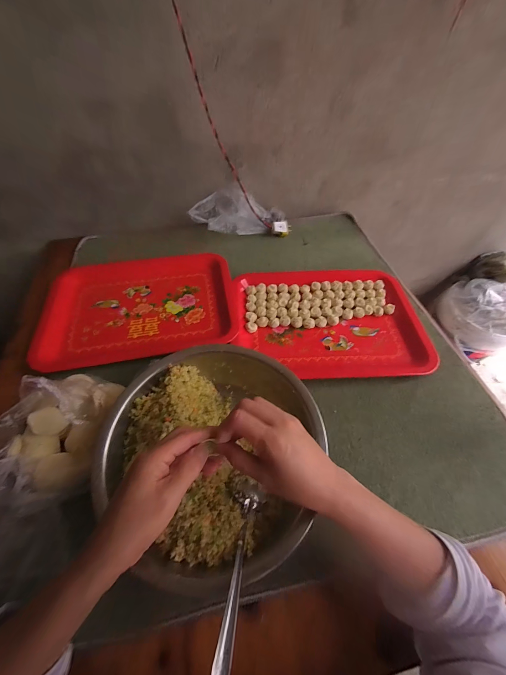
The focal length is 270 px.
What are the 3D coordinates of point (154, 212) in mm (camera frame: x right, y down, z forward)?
(-242, -304, 648)

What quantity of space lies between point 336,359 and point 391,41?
64.8cm

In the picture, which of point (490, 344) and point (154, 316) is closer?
point (154, 316)

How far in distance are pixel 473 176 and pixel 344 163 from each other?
44.8 cm

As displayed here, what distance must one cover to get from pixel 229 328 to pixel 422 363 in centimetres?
35.7

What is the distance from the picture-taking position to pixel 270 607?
31.0 cm

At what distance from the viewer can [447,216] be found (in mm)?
891

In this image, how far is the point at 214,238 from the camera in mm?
699

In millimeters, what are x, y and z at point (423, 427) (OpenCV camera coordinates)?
(272, 143, 422)

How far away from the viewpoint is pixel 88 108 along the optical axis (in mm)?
516

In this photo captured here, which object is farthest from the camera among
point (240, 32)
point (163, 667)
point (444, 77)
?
point (444, 77)

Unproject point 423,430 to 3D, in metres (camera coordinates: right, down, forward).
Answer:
(0.269, 0.147, 0.420)

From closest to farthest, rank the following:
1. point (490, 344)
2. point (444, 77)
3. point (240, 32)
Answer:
point (240, 32), point (444, 77), point (490, 344)

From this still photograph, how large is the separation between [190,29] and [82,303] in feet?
1.75

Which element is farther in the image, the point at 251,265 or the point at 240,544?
the point at 251,265

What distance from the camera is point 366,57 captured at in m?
0.54

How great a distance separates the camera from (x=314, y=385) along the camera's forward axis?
45.8 cm

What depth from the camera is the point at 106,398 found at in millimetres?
394

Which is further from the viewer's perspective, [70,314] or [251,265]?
[251,265]

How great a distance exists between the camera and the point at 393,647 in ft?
0.93

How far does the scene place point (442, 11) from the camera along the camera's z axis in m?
0.50

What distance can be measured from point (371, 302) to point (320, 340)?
0.479ft

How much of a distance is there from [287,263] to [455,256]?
0.80 meters
